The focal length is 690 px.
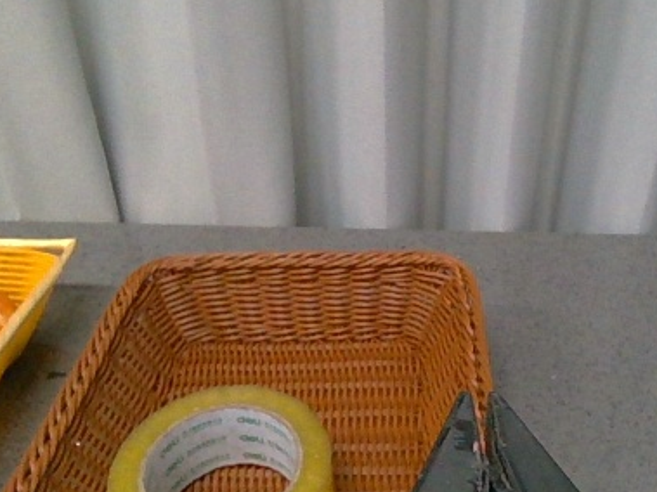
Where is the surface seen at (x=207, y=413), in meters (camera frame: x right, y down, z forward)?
(-0.066, 0.092, 0.385)

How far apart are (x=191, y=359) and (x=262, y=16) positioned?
289mm

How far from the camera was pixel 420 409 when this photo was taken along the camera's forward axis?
17.53 inches

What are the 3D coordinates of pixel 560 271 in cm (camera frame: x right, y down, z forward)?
(20.8, 2.2, 60.0)

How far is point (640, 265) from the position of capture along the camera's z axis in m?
0.602

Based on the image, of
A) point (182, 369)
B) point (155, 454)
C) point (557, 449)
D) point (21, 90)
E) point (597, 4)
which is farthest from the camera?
point (21, 90)

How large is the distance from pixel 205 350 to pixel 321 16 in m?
0.296

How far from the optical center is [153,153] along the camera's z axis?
0.666 meters

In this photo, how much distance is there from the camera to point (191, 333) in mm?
516

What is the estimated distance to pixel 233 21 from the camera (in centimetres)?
58.2

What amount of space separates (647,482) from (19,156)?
588 millimetres

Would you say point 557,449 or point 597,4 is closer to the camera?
point 557,449

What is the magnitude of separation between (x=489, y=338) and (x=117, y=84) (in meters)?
0.398

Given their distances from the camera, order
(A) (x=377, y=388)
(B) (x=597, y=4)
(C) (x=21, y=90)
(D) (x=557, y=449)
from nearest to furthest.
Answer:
(D) (x=557, y=449) < (A) (x=377, y=388) < (B) (x=597, y=4) < (C) (x=21, y=90)

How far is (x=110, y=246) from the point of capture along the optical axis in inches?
26.30

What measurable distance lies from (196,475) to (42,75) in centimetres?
38.7

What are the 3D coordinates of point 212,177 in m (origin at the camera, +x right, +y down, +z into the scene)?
(-0.107, -0.064, 0.662)

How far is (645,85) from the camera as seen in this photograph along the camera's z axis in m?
0.577

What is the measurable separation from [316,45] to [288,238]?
0.182 meters

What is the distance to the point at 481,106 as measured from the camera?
0.620m

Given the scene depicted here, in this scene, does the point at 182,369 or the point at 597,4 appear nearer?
the point at 182,369

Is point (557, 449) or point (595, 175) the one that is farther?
point (595, 175)

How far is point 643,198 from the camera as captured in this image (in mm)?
624
